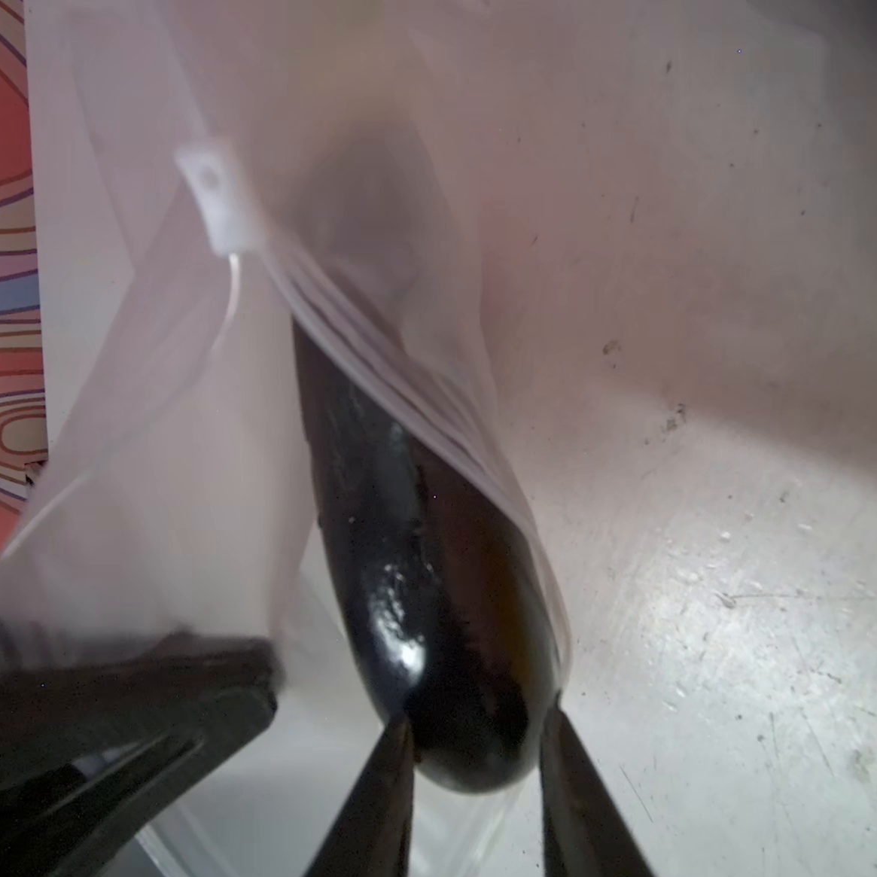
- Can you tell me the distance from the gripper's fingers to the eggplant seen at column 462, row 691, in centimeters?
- 1.2 cm
